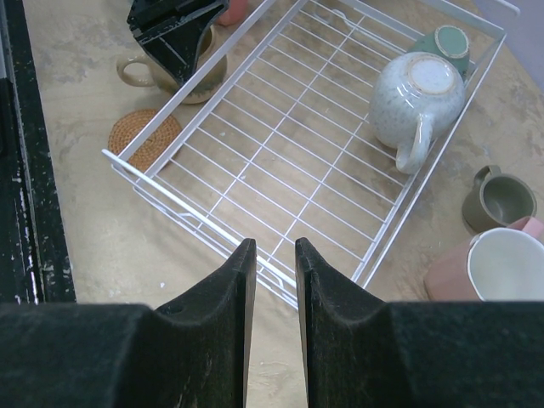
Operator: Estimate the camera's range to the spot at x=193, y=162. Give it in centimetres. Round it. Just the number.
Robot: 44
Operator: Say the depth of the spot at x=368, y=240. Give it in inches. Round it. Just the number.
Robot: 16
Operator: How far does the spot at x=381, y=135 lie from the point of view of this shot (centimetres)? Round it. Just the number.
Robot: 39
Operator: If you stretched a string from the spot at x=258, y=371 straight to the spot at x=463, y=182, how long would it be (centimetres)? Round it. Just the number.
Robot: 35
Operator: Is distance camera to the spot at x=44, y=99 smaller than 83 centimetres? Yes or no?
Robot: Yes
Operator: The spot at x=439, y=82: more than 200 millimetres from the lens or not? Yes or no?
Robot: Yes
